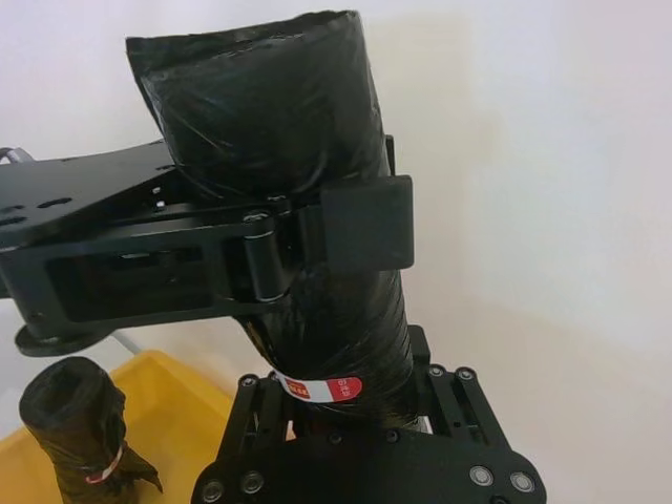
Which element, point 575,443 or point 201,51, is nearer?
point 201,51

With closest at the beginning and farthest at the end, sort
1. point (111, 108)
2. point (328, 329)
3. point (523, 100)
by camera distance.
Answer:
1. point (328, 329)
2. point (523, 100)
3. point (111, 108)

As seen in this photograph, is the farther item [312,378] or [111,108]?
[111,108]

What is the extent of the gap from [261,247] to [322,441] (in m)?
0.060

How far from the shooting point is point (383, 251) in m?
0.086

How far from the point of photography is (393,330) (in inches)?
4.38

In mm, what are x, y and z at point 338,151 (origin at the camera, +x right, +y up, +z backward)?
(0, 21, -85)

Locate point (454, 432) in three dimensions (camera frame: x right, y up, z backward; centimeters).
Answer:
(3.3, -5.2, -11.8)

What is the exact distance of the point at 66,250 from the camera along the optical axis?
0.250 feet

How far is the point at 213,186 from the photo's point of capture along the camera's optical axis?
0.291 feet

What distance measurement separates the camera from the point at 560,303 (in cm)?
18.7

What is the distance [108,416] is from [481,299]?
0.237 metres

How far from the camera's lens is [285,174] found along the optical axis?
0.279 feet

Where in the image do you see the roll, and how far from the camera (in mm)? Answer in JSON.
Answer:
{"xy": [278, 116], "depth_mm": 78}

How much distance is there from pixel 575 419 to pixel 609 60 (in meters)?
0.164

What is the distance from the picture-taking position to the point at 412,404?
0.133 meters

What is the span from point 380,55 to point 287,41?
136mm

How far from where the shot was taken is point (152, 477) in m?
0.333
